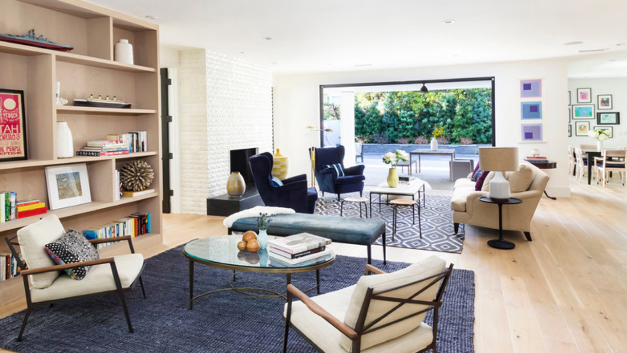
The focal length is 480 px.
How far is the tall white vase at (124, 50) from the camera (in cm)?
499.2
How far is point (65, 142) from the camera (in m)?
4.371
